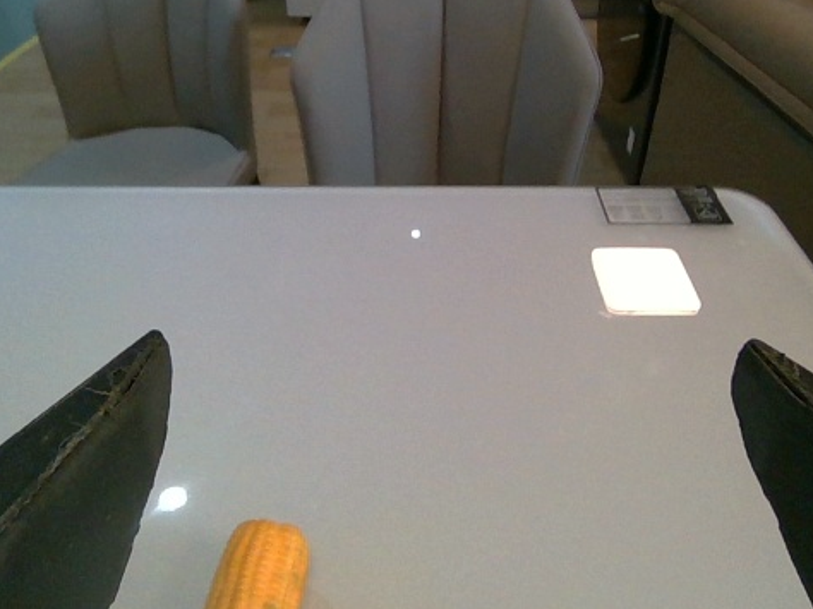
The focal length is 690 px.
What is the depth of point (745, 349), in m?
0.099
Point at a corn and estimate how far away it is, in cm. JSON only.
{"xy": [266, 558], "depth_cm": 37.1}
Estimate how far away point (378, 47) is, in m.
1.017
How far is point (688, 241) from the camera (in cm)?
73.6
